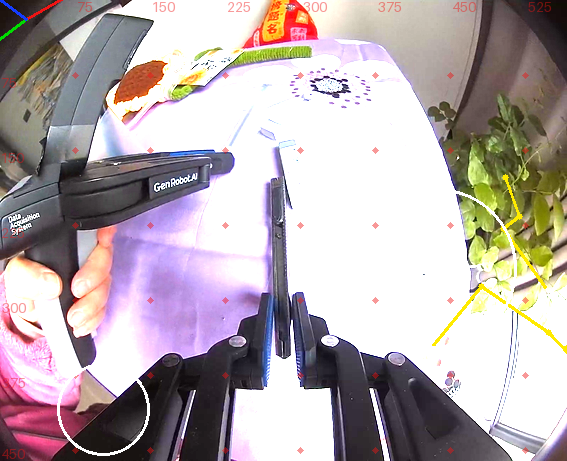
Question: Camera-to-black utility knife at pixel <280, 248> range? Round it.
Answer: Its depth is about 0.14 m.

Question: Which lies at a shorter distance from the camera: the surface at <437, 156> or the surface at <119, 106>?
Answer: The surface at <437, 156> is in front.

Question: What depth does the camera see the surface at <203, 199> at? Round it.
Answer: Looks like 0.18 m.

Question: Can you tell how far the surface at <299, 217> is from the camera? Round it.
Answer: 0.15 m.

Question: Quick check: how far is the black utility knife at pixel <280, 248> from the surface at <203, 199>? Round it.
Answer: I'd say 0.09 m.

